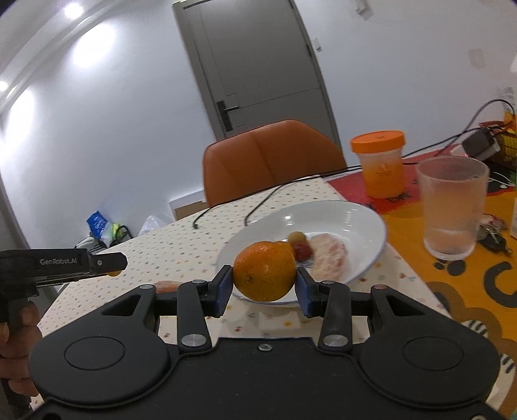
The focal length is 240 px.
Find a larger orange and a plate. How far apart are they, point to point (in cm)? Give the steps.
Larger orange: at (264, 267), depth ≈ 12.3 cm
Plate: at (361, 229), depth ≈ 28.6 cm
Difference in the image plane ≈ 12.1 cm
Depth difference = 28.6 - 12.3 = 16.3 cm
Straight-line distance = sqrt(difference in the image plane^2 + depth difference^2) = sqrt(12.1^2 + 16.3^2) = 20.3 cm
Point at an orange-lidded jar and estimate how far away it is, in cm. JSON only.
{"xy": [377, 149], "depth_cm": 35.0}
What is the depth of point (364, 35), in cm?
82.4
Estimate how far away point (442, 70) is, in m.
0.512
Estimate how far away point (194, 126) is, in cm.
162.9
